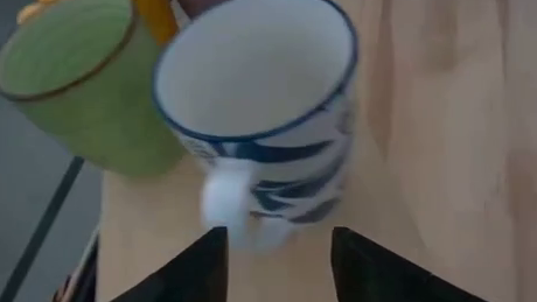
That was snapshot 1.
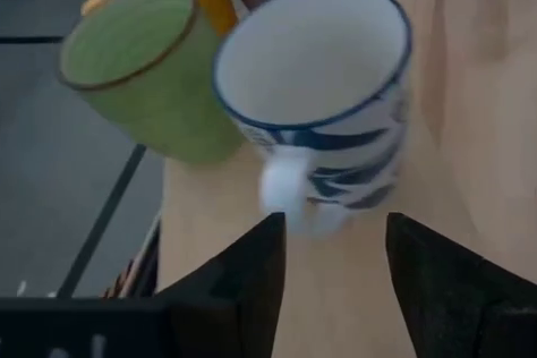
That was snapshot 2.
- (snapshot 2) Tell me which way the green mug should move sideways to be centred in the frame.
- Right
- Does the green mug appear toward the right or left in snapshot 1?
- Left
